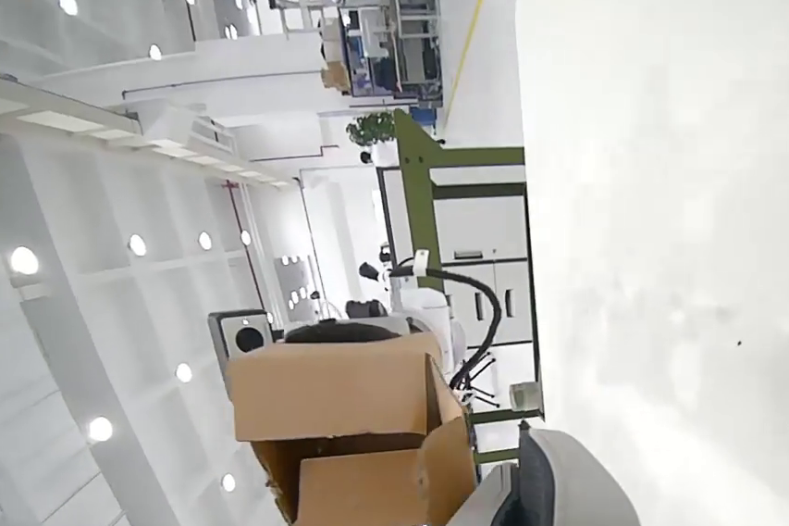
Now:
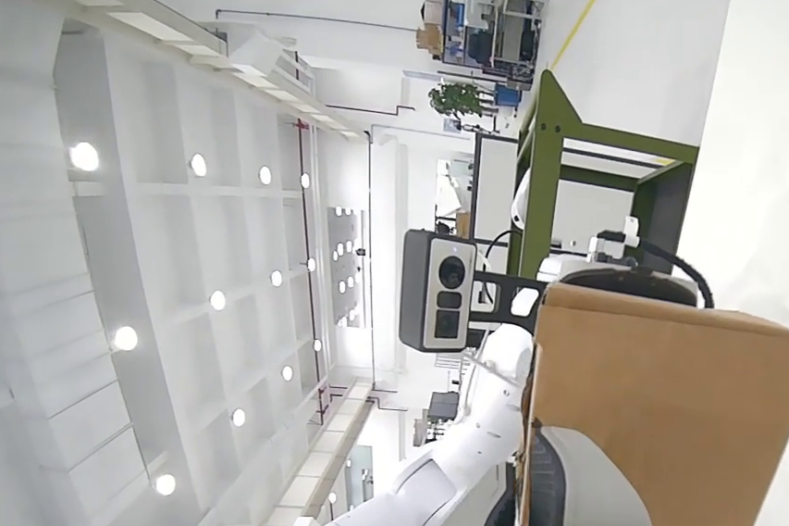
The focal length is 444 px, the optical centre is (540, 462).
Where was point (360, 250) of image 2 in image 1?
[314, 294]
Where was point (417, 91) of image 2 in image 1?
[336, 128]
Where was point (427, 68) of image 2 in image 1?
[339, 106]
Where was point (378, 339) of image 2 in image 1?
hidden
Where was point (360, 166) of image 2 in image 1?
[296, 212]
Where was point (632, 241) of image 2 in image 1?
[418, 271]
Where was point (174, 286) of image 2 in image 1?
[138, 368]
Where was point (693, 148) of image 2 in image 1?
hidden
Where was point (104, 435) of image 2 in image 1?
out of view
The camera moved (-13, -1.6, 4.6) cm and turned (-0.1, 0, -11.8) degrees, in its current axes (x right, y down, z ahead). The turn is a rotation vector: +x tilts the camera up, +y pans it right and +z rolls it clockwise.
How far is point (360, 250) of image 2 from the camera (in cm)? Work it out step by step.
Match in image 1: (314, 294)
Lens distortion: small
Corrected for the turn = (314, 294) rotated by (0.1, 0, 11.8) degrees = (353, 250)
Shift in x = 353 − 360 = -7 px, too small to triangulate
Depth ≈ 628.0 cm
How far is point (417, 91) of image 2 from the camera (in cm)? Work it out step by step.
Match in image 1: (336, 128)
Lens distortion: too large to triangulate
Depth ≈ 516.9 cm
